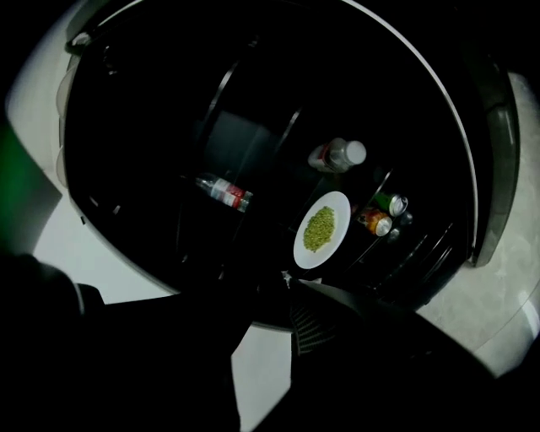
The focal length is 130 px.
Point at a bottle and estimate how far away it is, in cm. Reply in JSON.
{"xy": [218, 188], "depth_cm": 33.5}
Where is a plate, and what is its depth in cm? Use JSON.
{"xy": [306, 258], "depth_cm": 21.3}
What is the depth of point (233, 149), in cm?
33.5
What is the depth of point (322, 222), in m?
0.220
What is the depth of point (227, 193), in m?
0.338
